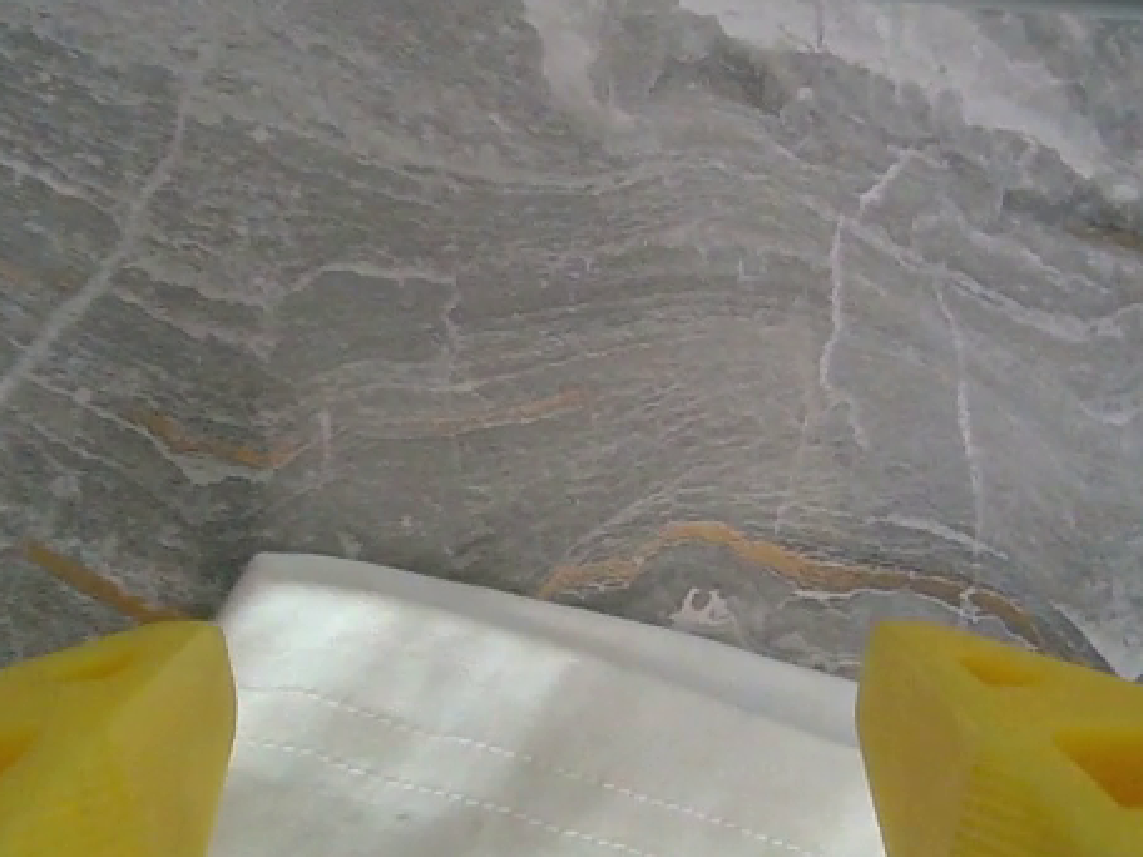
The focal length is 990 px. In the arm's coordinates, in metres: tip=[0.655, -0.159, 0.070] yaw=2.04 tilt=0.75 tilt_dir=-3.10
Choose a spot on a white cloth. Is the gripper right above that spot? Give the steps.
White cloth: at (449, 745)
Spot straight below the gripper: (437, 635)
Gap right in the image ≈ 0.002 m
Gap up in the image ≈ -0.013 m
Image right, in the arm's axes = (cos(yaw), sin(yaw)) = (cos(2.04), sin(2.04)) = (-0.452, 0.892)
Image up, in the arm's axes = (-sin(yaw), cos(yaw)) = (-0.892, -0.452)
Move = gap right × image right + gap up × image up = 0.002 × (-0.452, 0.892) + (-0.013) × (-0.892, -0.452) = (0.011, 0.008) m
New position = tip + move = (0.655, -0.159) + (0.011, 0.008) = (0.666, -0.151) m
Distance to move = √(0.011² + 0.008²) = 0.014 m
Lined up (within 0.02 m)? 0.014 < 0.02, so yes
